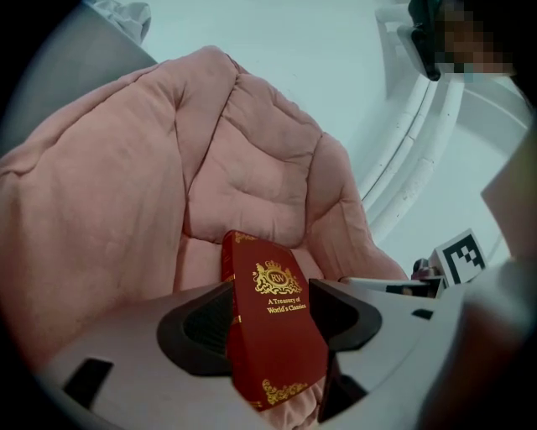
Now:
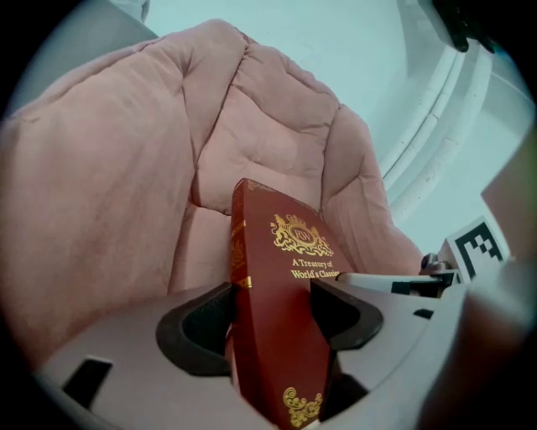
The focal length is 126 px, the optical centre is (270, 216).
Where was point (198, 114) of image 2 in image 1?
[190, 148]
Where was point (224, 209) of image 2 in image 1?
[214, 239]
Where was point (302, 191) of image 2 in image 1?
[287, 217]
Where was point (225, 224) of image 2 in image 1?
[215, 254]
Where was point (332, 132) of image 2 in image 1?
[315, 160]
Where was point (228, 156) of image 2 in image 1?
[218, 188]
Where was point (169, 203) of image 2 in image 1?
[167, 246]
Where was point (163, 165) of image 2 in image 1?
[161, 213]
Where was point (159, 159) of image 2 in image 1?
[158, 207]
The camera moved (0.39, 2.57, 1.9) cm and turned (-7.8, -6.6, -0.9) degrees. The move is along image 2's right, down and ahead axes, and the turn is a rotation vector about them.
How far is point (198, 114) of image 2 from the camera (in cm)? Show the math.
Match in image 1: (190, 148)
Lens distortion: too large to triangulate
Estimated depth ≈ 16.1 cm
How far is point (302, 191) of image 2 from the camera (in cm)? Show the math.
Match in image 1: (287, 217)
Lens distortion: small
Without the rotation = (287, 217) rotated by (7.8, 6.6, 0.9) degrees = (302, 200)
Parallax in y = 200 − 191 = 9 px, too small to triangulate
Estimated depth ≈ 33.9 cm
